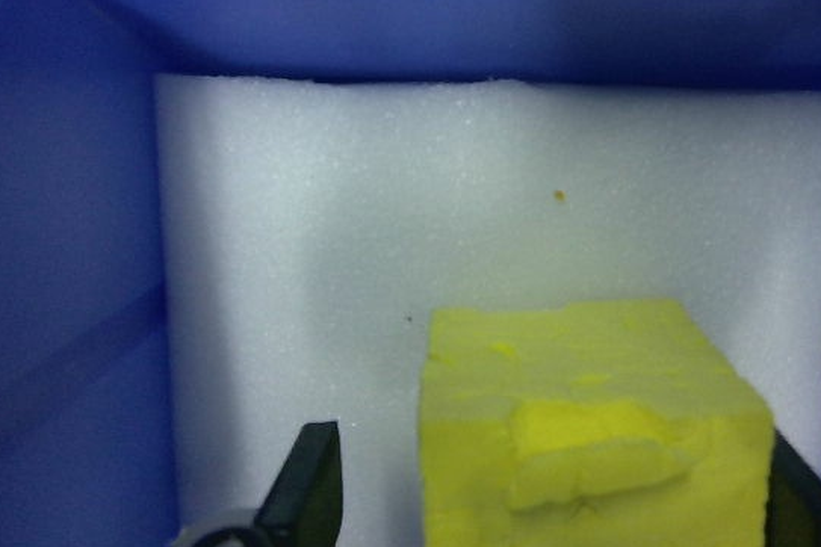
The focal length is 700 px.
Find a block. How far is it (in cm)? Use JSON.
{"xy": [591, 428], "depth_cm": 12.3}
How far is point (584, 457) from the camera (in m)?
0.120
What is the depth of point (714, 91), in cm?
17.0
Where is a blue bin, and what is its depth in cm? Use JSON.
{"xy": [105, 2], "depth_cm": 14.0}
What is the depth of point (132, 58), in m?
0.156
